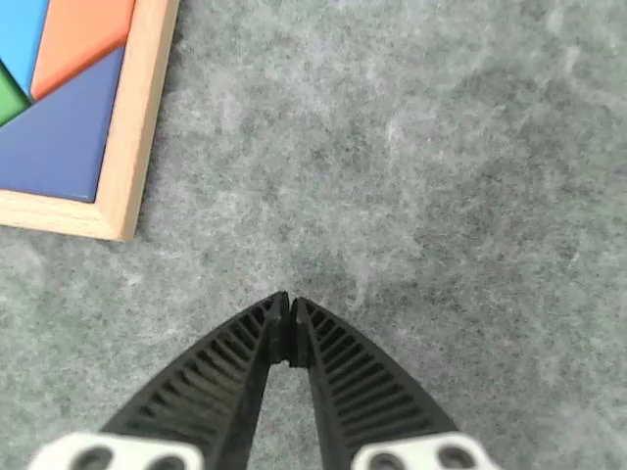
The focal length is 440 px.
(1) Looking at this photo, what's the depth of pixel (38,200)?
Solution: roughly 13 cm
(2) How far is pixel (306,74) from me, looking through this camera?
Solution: roughly 14 cm
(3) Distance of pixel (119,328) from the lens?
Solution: roughly 14 cm
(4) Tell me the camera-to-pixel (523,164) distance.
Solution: roughly 14 cm
